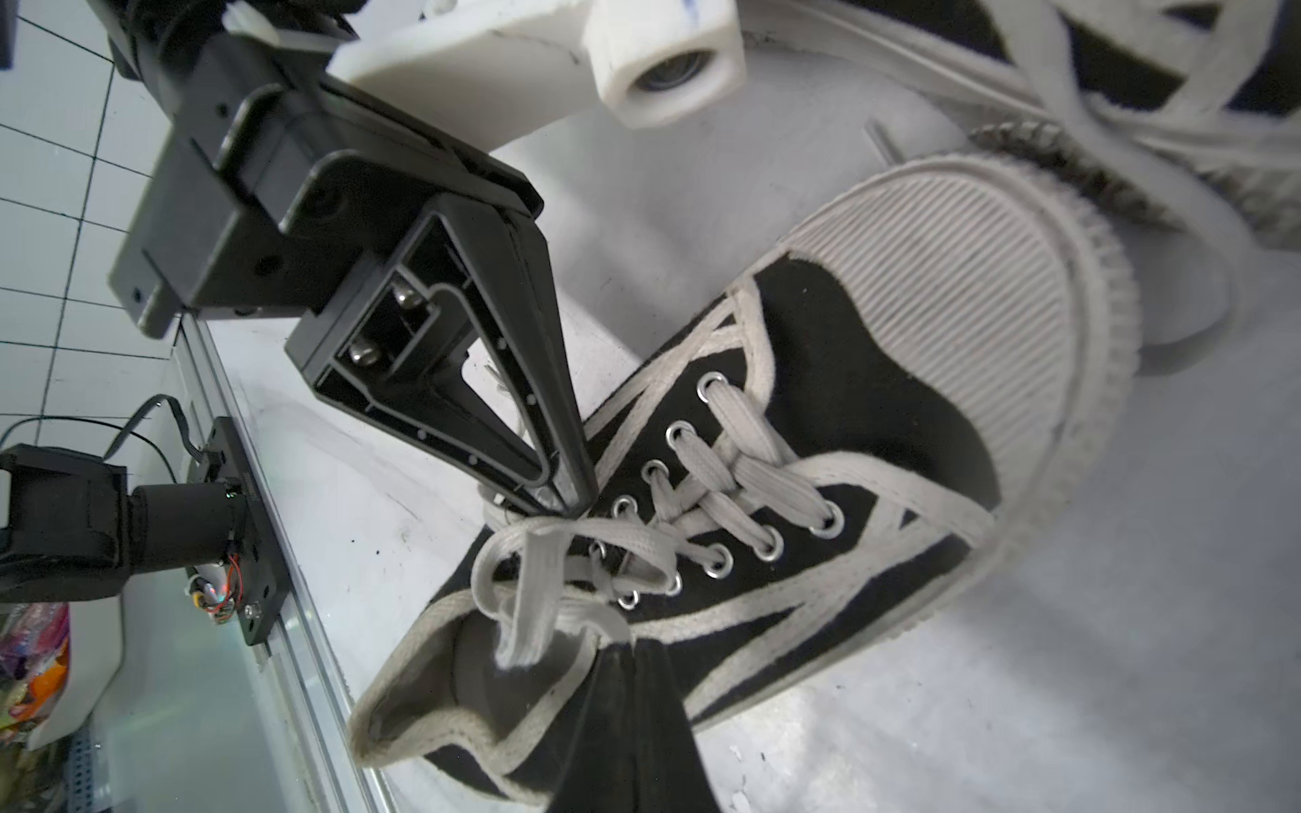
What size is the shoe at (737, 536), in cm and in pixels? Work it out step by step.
Physical span ~ 22.4 cm
Edges: (457, 779), (1103, 219)
Span in pixels = sqrt((1103 - 457)**2 + (779 - 219)**2) = 855 px
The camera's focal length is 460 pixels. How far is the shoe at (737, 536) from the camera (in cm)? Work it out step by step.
Distance from the camera = focal length * physical span / span in pixels = 460 * 22.4 / 855 = 12.1 cm
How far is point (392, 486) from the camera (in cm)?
27.9
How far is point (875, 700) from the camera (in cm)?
13.6
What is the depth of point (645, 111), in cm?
9.9
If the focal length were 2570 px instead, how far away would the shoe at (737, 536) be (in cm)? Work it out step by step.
Distance from the camera = focal length * physical span / span in pixels = 2570 * 22.4 / 855 = 67.3 cm
